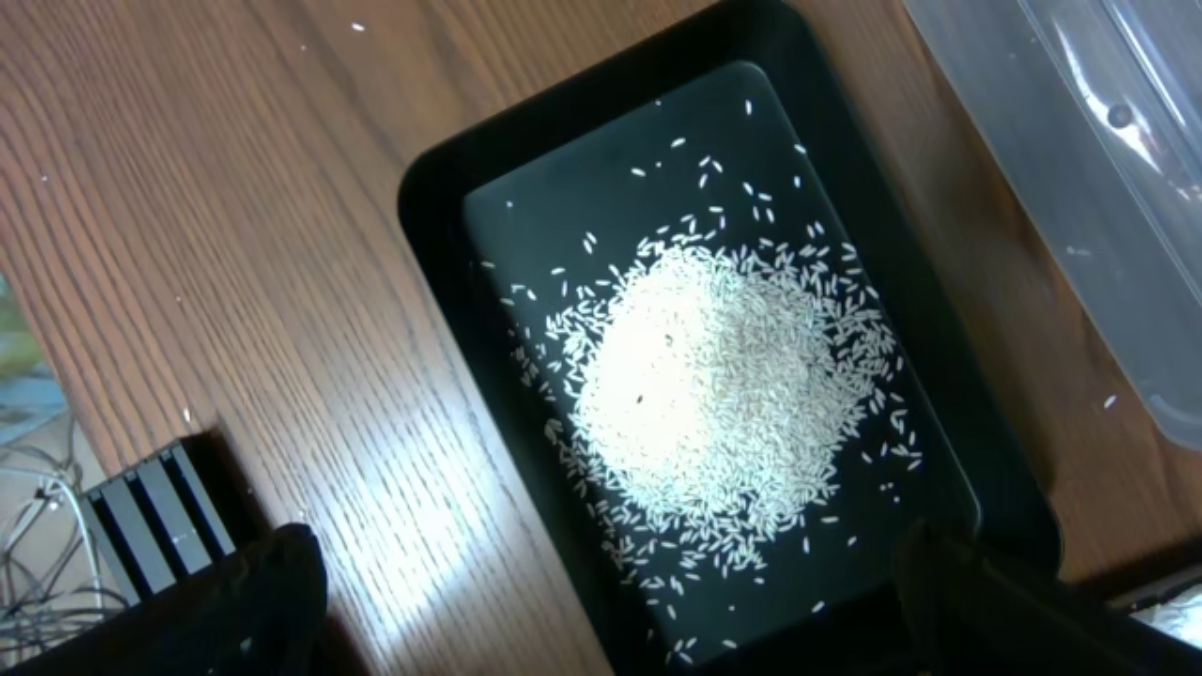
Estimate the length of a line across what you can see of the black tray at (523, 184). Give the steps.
Actual span ≈ 19.8 cm
Edges: (522, 475), (933, 276)
Span in pixels = √((933 - 522)² + (475 - 276)²) = 457 px
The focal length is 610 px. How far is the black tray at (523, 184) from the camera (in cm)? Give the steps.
Depth = focal length · actual span / span in pixels = 610 · 19.8 / 457 = 26.4 cm
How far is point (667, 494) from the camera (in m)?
0.284
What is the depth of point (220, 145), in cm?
30.0
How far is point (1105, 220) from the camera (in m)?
0.273
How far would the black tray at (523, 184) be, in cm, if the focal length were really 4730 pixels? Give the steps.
Depth = focal length · actual span / span in pixels = 4730 · 19.8 / 457 = 204.9 cm
